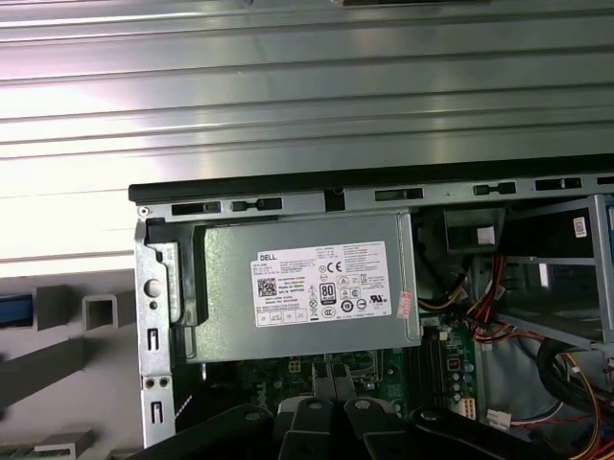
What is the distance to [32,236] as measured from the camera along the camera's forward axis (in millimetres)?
371

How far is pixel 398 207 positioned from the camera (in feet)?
0.703

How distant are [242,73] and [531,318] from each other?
0.347 m

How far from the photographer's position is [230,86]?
1.254ft

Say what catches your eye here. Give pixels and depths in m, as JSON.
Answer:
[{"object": "white sticker", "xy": [324, 286], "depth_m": 0.216}]

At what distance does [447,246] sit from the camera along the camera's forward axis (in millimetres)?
220

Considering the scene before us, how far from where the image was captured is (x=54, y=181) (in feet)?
1.227

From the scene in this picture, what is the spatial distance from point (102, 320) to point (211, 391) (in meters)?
0.121

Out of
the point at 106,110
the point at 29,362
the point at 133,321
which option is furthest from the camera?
the point at 106,110

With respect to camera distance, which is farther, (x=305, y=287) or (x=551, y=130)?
(x=551, y=130)

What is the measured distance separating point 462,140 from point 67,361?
43.0 centimetres

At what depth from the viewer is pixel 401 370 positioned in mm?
353

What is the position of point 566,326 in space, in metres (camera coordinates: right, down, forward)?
(0.182, 0.064, 0.263)

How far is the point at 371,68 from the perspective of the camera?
386mm

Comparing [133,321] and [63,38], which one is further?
[63,38]

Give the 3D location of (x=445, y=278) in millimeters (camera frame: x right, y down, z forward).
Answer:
(134, 42, 367)

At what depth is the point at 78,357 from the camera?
0.351m

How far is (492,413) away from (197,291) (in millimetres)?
309
